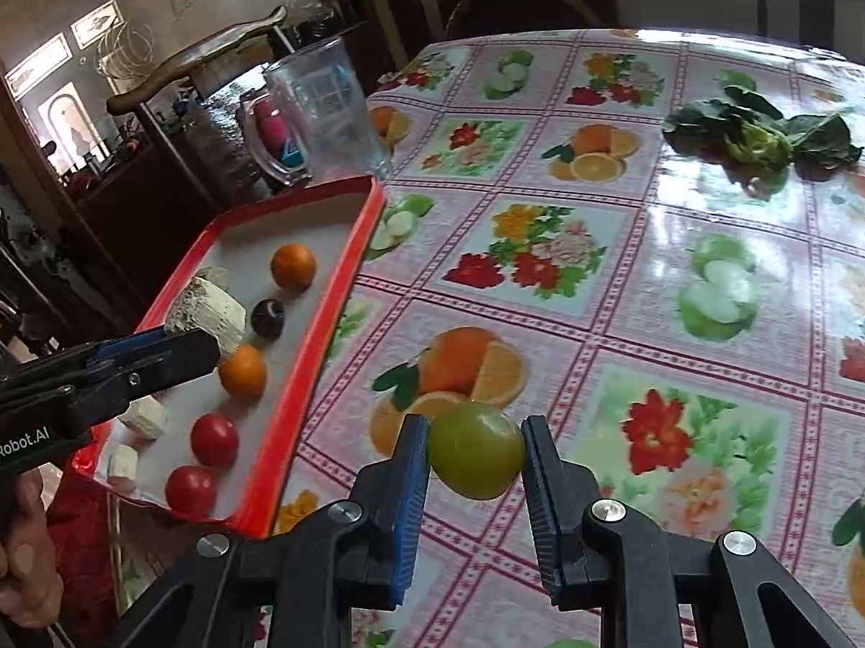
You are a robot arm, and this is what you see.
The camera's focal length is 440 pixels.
### How much jaw opening does the green fruit located at (x=474, y=443) require? Measure in millimeters. Number only.
26

### what is distance of the red-rimmed tray to the camera
Measure in millimeters. Number only.
376

### Farther one, the green fruit located at (x=474, y=443) or the dark round fruit located at (x=214, y=436)?
dark round fruit

### How far is it from the dark round fruit located at (x=214, y=436) over to the green fruit located at (x=474, y=443)? Measure in millimeters. Number only.
182

